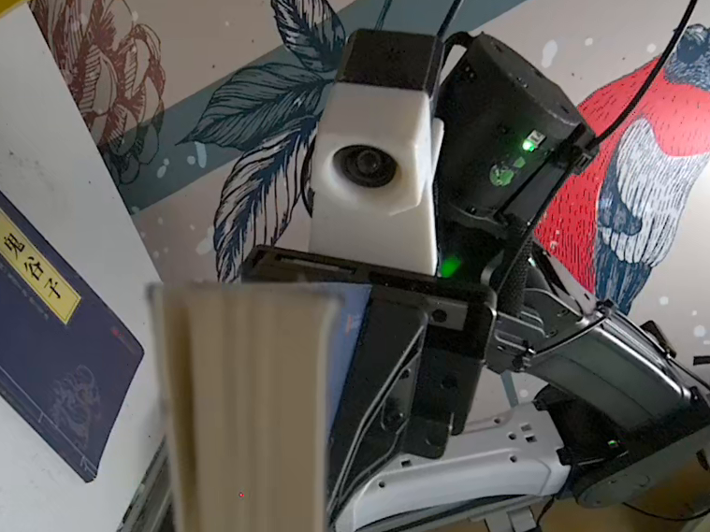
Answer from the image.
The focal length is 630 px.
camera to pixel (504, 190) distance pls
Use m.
0.307 m
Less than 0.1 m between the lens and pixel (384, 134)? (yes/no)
no
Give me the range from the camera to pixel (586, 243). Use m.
0.796 m
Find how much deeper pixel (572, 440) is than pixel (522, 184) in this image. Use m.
0.222 m
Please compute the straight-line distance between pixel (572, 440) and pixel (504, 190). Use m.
0.296 m
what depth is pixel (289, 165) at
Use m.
0.770 m
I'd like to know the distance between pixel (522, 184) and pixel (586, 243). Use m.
0.523 m
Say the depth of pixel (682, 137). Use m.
0.765 m
